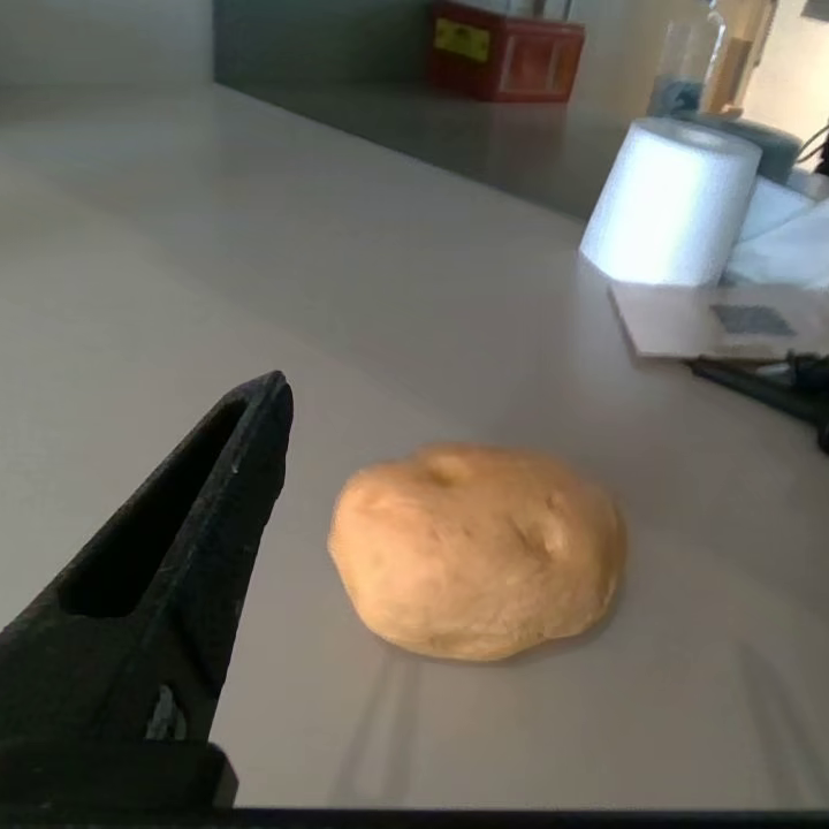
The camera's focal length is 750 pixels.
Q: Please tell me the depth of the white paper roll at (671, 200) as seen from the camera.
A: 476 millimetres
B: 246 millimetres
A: A
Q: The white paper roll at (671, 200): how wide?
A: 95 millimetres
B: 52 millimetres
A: A
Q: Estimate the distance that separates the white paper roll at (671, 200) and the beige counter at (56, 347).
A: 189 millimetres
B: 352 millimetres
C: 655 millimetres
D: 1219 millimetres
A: B
